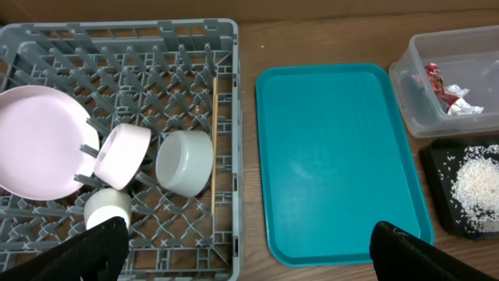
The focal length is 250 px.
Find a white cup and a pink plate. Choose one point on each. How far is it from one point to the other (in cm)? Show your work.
White cup: pixel (184, 160), depth ≈ 38.9 cm
Pink plate: pixel (45, 129), depth ≈ 41.3 cm
Difference in the image plane ≈ 24.1 cm
Depth difference = 41.3 - 38.9 = 2.4 cm
Distance = √(difference in the image plane² + depth difference²) = √(24.1² + 2.4²) = 24.2 cm
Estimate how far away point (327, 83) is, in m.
0.577
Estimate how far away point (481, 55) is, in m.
0.585
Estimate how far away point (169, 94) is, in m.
0.550
